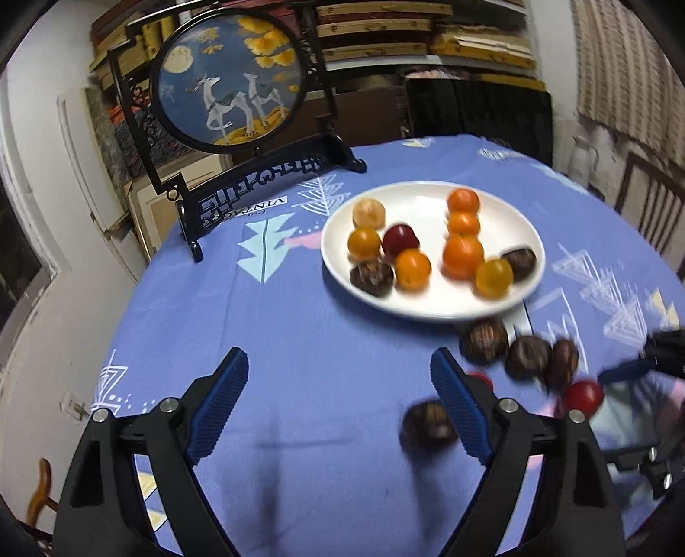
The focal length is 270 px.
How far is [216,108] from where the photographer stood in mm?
353

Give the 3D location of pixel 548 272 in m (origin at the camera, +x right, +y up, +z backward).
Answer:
(0.238, 0.007, -0.240)

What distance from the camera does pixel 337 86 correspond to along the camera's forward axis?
103.9cm

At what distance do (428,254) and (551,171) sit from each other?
0.452 meters

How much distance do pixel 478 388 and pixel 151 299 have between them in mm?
415

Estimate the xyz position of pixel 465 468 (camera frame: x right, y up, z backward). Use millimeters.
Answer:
(83, -126, -130)

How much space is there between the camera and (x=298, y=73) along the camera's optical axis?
406 mm

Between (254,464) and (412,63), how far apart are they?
1.483 metres

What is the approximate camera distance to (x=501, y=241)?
0.928 feet

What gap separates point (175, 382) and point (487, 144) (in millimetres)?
839

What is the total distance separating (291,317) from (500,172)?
480mm

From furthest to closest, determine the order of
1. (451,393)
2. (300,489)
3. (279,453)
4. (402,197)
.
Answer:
(402,197)
(279,453)
(300,489)
(451,393)

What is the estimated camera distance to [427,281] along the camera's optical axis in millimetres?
240

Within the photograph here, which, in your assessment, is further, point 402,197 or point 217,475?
point 402,197

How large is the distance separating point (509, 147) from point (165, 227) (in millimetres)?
1872

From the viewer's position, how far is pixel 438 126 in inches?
41.65

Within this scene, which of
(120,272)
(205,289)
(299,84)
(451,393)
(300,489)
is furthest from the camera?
(120,272)

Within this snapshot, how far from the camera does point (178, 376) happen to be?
21.7 cm

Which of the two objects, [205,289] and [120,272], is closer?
[205,289]

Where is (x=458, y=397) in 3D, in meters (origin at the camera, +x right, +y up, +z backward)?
(0.042, -0.043, -0.083)

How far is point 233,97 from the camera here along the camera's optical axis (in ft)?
1.187

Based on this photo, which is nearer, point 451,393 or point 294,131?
point 451,393

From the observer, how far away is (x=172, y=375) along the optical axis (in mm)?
219
